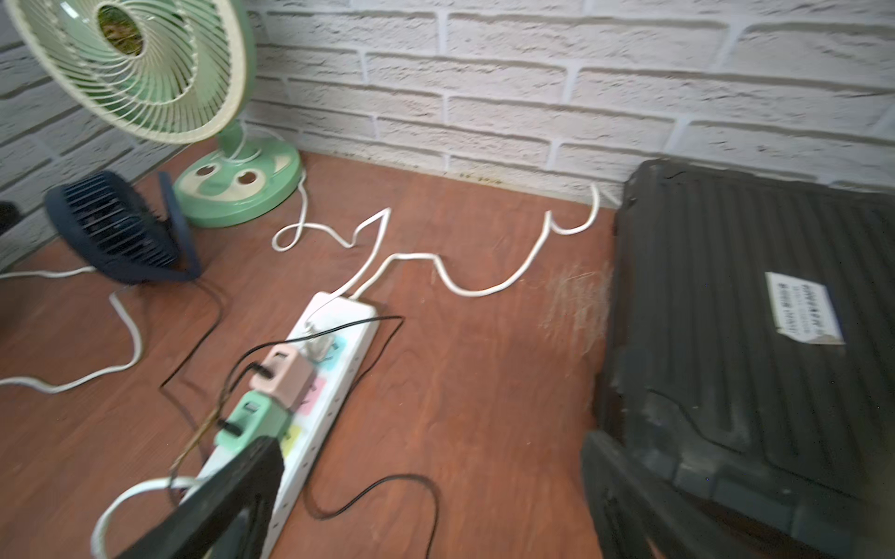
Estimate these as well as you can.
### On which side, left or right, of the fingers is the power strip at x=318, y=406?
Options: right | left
left

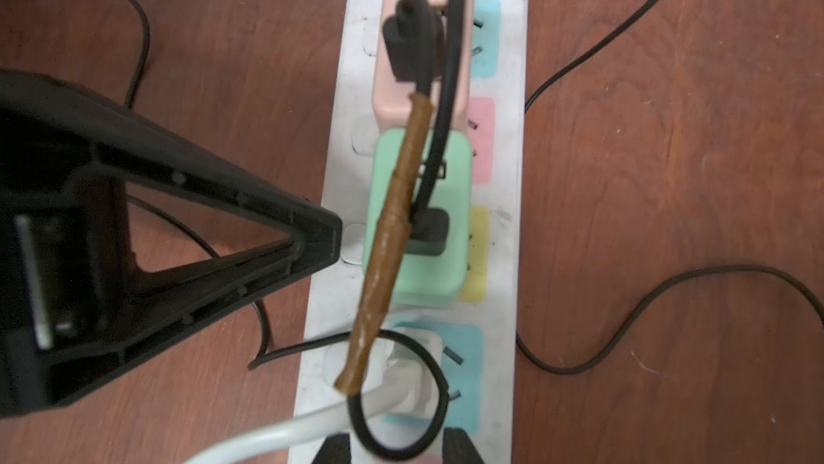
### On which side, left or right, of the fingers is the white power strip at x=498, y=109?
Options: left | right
right

